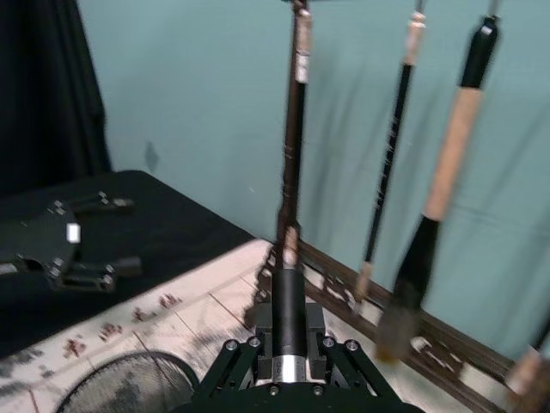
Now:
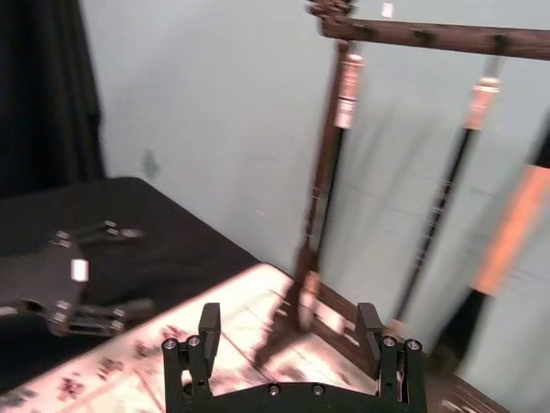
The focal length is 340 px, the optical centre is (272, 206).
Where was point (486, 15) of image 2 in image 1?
out of view
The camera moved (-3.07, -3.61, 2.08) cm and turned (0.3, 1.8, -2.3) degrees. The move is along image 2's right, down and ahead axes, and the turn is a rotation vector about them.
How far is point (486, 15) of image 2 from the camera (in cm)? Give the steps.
In image 1: out of view, so can't triangulate
Depth ~ 29.3 cm
